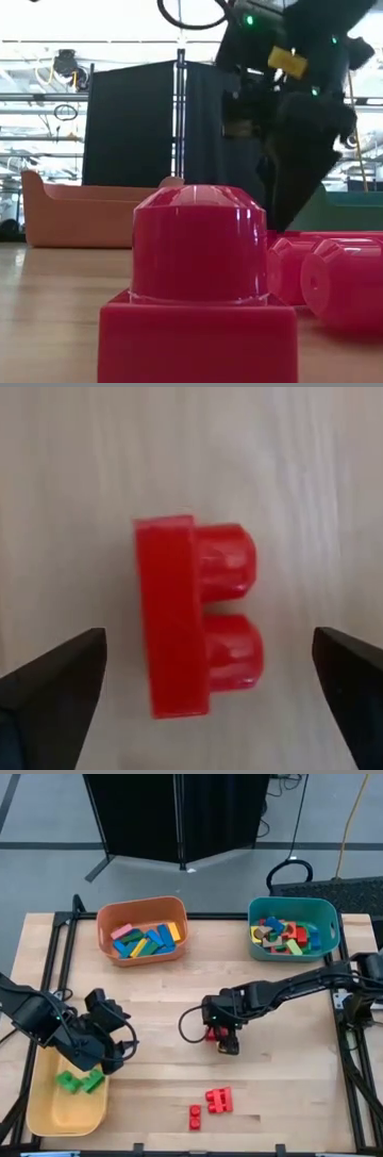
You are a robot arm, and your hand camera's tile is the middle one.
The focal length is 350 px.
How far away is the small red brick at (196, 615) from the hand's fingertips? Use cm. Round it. About 1 centimeter.
